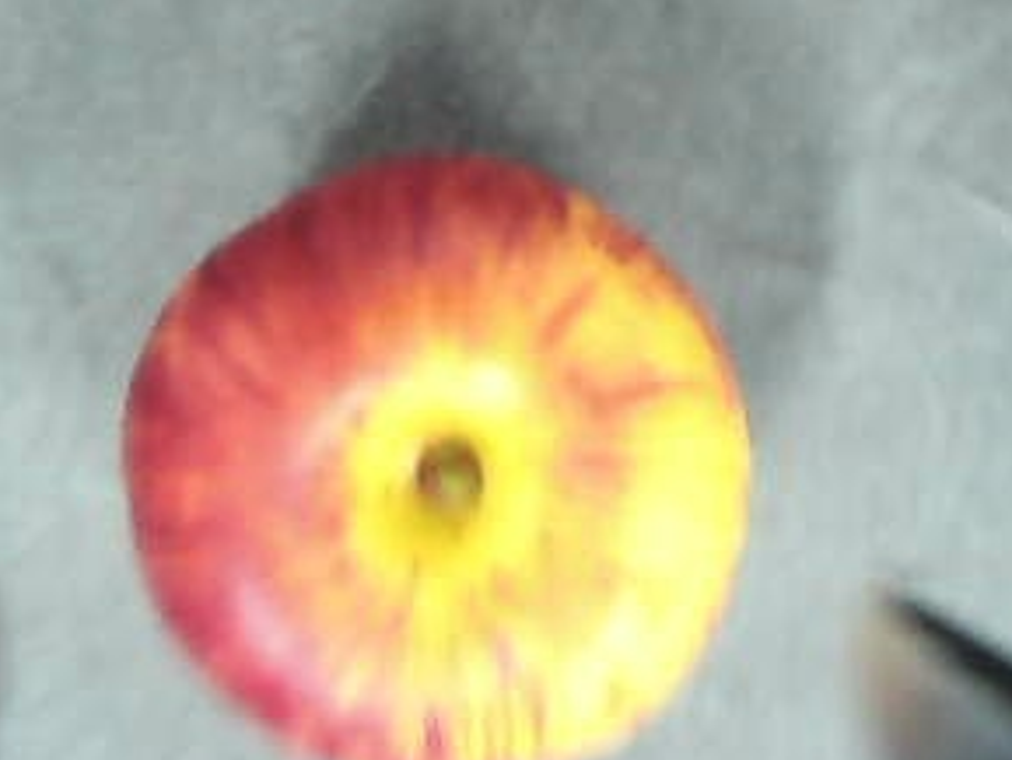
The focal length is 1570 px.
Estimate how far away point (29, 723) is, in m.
0.246
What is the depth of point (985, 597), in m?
0.233
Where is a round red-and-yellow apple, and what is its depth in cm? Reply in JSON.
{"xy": [439, 429], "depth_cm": 17.3}
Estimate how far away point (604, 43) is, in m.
0.223
